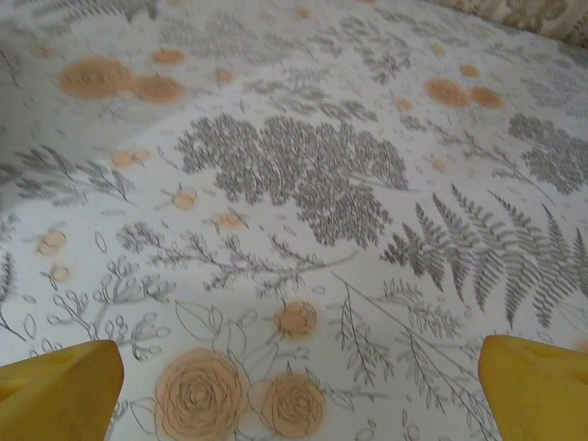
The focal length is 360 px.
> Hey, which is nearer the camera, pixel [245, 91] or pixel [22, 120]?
pixel [22, 120]
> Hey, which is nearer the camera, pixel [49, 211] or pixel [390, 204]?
pixel [49, 211]
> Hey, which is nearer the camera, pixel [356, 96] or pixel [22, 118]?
pixel [22, 118]
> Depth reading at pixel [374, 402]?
167 mm
